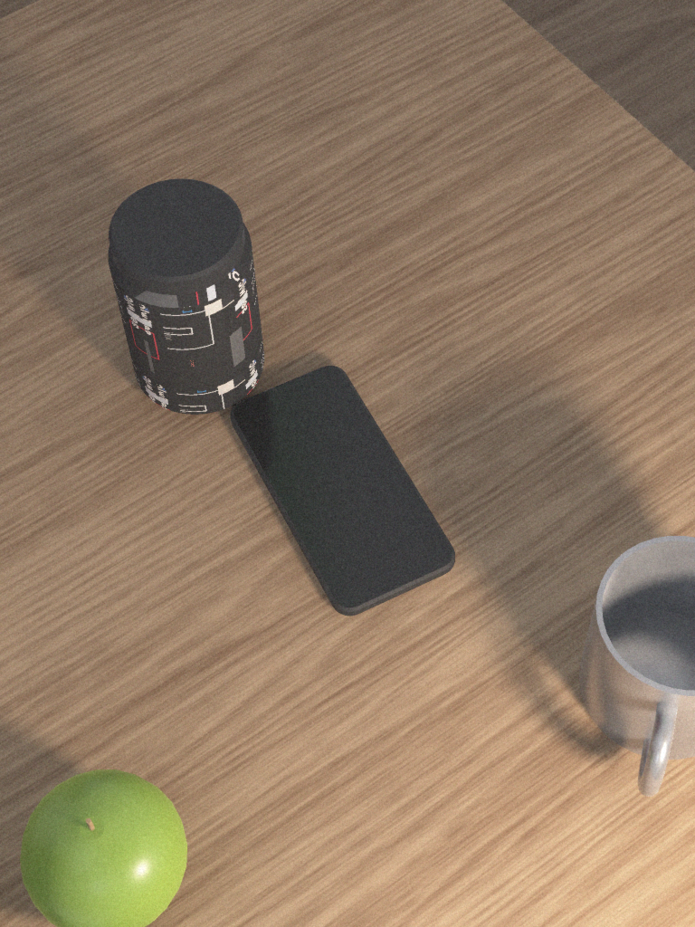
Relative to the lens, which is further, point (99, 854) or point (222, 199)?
point (222, 199)

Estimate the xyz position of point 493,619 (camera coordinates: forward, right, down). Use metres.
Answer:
(0.859, 0.081, 0.086)

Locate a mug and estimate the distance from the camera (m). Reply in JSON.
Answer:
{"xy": [653, 647], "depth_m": 0.843}

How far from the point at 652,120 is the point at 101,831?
1462mm

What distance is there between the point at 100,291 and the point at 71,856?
0.396 m

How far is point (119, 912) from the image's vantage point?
2.373 ft

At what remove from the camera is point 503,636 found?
85.3 cm

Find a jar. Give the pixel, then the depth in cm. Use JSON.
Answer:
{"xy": [187, 295], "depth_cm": 84.0}

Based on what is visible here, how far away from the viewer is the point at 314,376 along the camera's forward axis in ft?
3.080

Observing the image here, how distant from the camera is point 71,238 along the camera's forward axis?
1011 millimetres

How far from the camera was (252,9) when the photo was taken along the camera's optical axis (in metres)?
1.122

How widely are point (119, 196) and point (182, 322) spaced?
0.694 feet

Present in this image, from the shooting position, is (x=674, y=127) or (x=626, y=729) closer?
(x=626, y=729)

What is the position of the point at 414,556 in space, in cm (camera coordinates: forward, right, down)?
(87.2, 3.8, 5.2)

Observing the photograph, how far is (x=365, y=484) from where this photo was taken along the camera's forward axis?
2.944ft

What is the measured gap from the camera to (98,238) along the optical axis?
101.1 centimetres

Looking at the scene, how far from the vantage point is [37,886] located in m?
0.728

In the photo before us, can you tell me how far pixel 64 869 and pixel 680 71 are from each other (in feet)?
5.125
